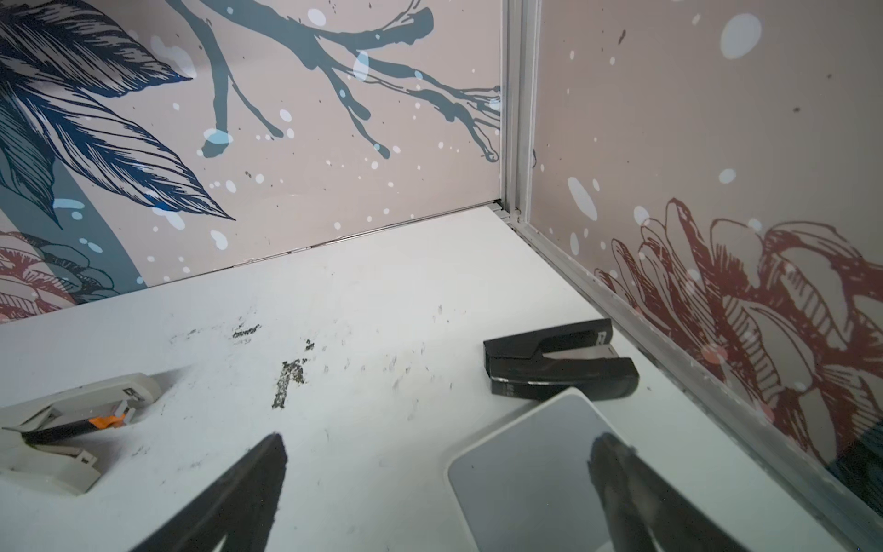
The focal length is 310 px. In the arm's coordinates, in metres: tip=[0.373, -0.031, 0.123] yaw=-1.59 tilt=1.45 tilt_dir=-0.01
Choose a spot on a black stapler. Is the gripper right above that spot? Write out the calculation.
Black stapler: at (531, 369)
Going straight down, the gripper lands: below the picture
Gap right in the picture ≈ 0.059 m
Gap up in the picture ≈ 0.099 m
Picture right, in the arm's axes = (cos(yaw), sin(yaw)) = (cos(-1.59), sin(-1.59)) = (-0.019, -1.000)
Picture up, in the arm's axes = (-sin(yaw), cos(yaw)) = (1.000, -0.019)
Move = gap right × picture right + gap up × picture up = 0.059 × (-0.019, -1.000) + 0.099 × (1.000, -0.019) = (0.098, -0.061) m
Target = tip + move = (0.373, -0.031) + (0.098, -0.061) = (0.471, -0.092) m
Distance to move = √(0.098² + (-0.061)²) = 0.115 m
Lined up (within 0.02 m)? 0.115 ≥ 0.02, so no
